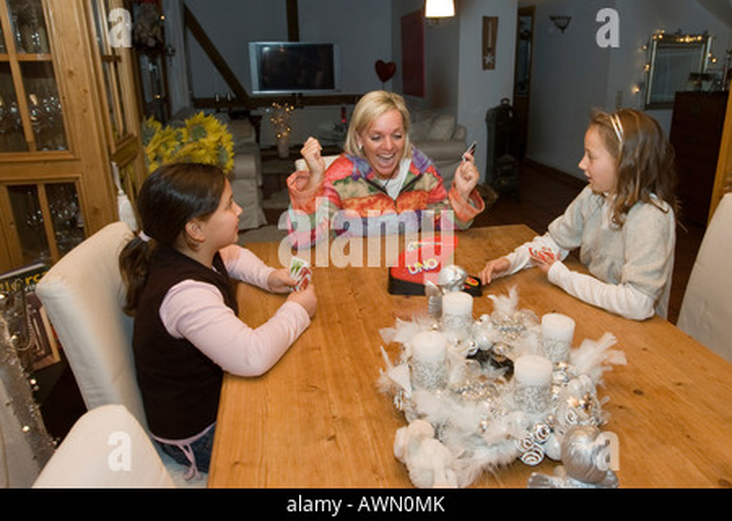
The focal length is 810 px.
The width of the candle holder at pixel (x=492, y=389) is 0.41 m.
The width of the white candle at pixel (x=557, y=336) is 0.06 m.
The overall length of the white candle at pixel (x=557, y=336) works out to 0.10 m.
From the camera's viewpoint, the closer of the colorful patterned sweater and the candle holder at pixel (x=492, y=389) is the candle holder.
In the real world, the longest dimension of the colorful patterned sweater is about 0.61 m.
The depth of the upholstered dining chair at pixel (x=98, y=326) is 1.79 m.
